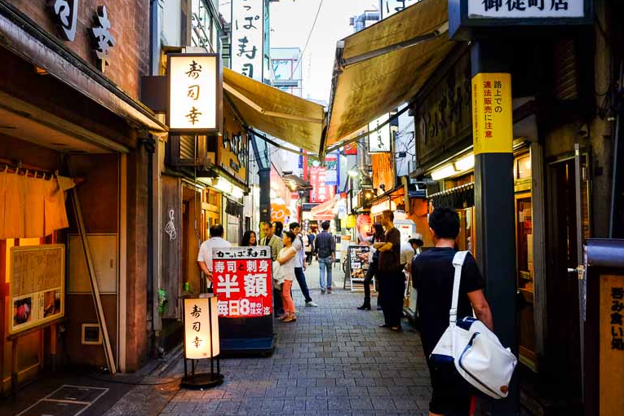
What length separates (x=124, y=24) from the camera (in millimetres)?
6847

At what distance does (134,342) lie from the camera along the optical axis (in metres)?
6.94

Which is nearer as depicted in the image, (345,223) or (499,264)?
(499,264)

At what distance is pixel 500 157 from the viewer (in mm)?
4244

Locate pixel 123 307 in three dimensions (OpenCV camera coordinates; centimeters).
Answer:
(-267, 142, 697)

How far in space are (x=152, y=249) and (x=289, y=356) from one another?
2760 millimetres

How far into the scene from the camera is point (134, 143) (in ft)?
23.2

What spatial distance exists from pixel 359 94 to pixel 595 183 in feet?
12.9

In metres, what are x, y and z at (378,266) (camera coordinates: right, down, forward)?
(1.34, 1.17, 9.97)

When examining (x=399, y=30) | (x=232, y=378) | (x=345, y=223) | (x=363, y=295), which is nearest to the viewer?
(x=399, y=30)

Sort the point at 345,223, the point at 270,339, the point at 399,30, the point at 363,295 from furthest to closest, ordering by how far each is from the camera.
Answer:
1. the point at 345,223
2. the point at 363,295
3. the point at 270,339
4. the point at 399,30

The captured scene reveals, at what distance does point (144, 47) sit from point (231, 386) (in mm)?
5243

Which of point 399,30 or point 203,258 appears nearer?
point 399,30

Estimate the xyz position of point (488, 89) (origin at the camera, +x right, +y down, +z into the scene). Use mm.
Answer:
(1525, -1028, 4335)

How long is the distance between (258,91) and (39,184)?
4232 mm

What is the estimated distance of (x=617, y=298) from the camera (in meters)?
3.55

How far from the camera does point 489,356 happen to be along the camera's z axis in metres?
3.31

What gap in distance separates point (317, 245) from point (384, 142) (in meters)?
4.40

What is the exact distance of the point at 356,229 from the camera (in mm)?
29035

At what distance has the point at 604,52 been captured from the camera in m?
4.74

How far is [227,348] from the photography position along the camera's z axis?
798 centimetres

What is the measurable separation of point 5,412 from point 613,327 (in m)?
6.05
